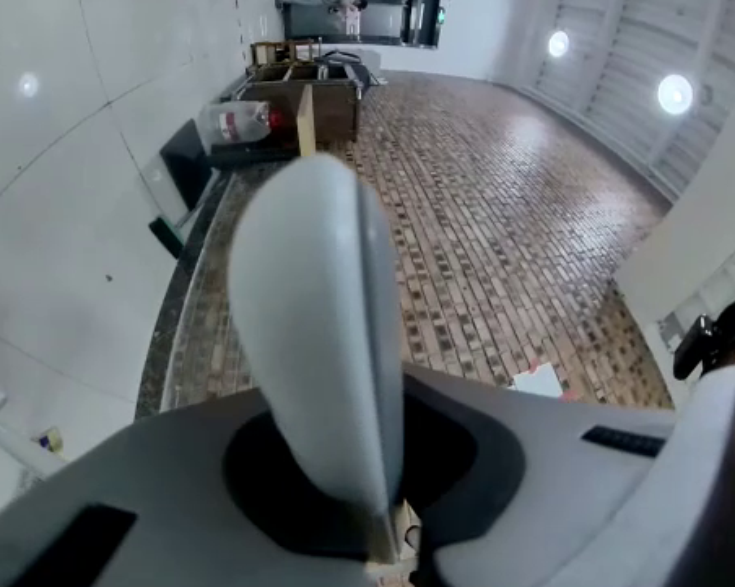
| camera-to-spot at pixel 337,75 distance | 5.5 ft |
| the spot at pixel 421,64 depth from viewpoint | 12.1 ft |
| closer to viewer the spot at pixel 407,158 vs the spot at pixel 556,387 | the spot at pixel 556,387 |
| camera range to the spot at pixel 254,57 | 5.6 ft |
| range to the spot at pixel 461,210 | 4.6 ft |
